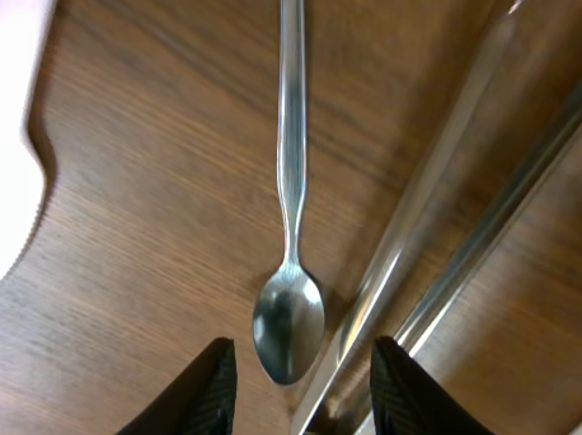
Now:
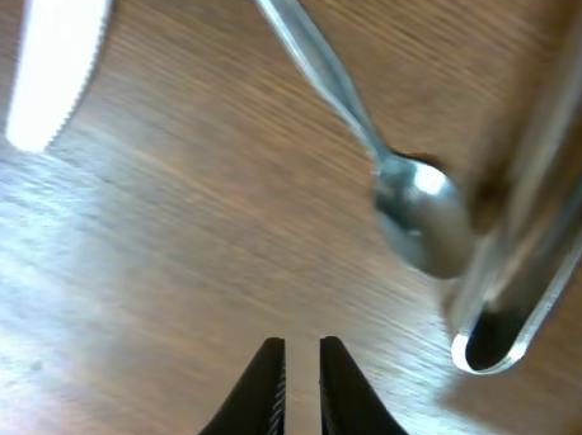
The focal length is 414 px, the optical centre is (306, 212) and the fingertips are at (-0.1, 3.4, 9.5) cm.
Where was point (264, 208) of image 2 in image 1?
[181, 344]
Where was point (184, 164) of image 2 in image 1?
[113, 308]
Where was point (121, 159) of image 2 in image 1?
[59, 302]
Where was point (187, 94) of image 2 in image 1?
[112, 258]
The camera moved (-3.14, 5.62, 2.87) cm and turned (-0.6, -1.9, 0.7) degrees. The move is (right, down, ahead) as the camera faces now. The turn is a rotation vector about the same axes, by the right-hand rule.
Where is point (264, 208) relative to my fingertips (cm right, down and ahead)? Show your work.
Same point in image 1: (181, 344)
Lens distortion: small
Corrected for the turn = (181, 344) rotated by (0.6, 1.9, -0.7) degrees = (198, 339)
Parallax in y = 339 - 208 = 131 px
Pixels from centre = 339 - 212 = 127 px
Depth = (focal length · move down - pixels from centre · move ahead) / parallax = (414 · 5.62 - 127 · 2.87) / 131 = (2326.68 - 364.49) / 131 = 1962.19 / 131 = 15.0 cm
Right of the camera = (x - centre x) · depth / focal length = (264 - 306) · 15.0 / 414 = -1.5 cm
Down from the camera = (y - centre y) · depth / focal length = (208 - 212) · 15.0 / 414 = -0.1 cm
Offset = (right, down, depth) - fingertips = (-1.5, -0.1, 15.0) - (-0.1, 3.4, 9.5) = (-1.4, -3.5, 5.5) cm
If I closed now, would that point be between the fingertips? no
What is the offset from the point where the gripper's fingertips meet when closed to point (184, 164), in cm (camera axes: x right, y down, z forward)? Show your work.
Same point in image 1: (113, 308)
Lens distortion: small
Corrected for the turn = (113, 308) rotated by (0.6, 1.9, -0.7) degrees = (131, 304)
Parallax in y = 304 - 164 = 140 px
Pixels from centre = 304 - 212 = 92 px
Depth = (focal length · move down - pixels from centre · move ahead) / parallax = (414 · 5.62 - 92 · 2.87) / 140 = (2326.68 - 264.04) / 140 = 2062.64 / 140 = 14.7 cm
Right of the camera = (x - centre x) · depth / focal length = (184 - 306) · 14.7 / 414 = -4.3 cm
Down from the camera = (y - centre y) · depth / focal length = (164 - 212) · 14.7 / 414 = -1.7 cm
Offset = (right, down, depth) - fingertips = (-4.3, -1.7, 14.7) - (-0.1, 3.4, 9.5) = (-4.2, -5.1, 5.2) cm
If I closed now, would that point be between the fingertips? no
